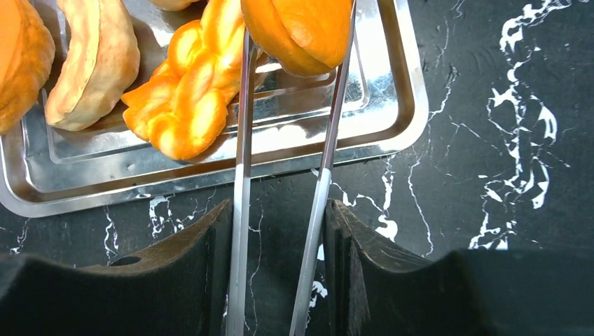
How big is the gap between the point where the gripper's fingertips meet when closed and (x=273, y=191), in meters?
0.091

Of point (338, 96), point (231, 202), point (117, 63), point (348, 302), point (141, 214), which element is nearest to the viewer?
point (348, 302)

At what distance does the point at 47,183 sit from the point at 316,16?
257 mm

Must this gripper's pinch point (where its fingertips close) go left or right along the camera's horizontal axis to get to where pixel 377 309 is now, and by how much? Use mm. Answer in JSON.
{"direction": "right", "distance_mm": 24}

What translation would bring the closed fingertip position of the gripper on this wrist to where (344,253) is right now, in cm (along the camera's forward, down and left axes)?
(-5.3, 0.9, -2.3)

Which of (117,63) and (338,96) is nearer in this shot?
(338,96)

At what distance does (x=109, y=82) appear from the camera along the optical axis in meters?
0.216

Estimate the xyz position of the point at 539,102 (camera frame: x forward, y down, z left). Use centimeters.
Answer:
(23.2, -5.3, -18.7)

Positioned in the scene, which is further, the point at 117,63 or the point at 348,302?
the point at 117,63

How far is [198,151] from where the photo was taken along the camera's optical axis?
0.225 meters

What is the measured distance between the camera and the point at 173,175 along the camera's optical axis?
239 mm

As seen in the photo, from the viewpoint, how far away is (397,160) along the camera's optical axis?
0.236 metres

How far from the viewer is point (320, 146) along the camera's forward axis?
236 mm

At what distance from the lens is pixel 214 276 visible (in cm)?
10.2

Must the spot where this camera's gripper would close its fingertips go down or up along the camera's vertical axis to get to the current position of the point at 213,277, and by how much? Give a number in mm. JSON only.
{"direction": "down", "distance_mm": 18}

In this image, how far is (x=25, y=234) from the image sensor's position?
9.82 inches

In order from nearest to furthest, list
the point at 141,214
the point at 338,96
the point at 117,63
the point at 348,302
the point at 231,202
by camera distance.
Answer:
the point at 348,302 < the point at 231,202 < the point at 338,96 < the point at 117,63 < the point at 141,214

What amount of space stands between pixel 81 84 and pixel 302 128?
15.8 centimetres

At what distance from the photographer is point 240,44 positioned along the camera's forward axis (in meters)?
0.218

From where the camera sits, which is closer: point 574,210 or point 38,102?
point 574,210

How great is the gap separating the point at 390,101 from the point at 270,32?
136 millimetres

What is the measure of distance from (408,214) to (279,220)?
10.0cm

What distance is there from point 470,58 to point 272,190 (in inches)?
7.39

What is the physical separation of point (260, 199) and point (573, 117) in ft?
0.817

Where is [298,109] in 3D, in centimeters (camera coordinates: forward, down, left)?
(24.0, -4.9, -0.1)

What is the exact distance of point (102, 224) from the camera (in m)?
0.246

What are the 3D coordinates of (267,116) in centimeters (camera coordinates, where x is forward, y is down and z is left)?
(24.1, -4.3, 2.3)
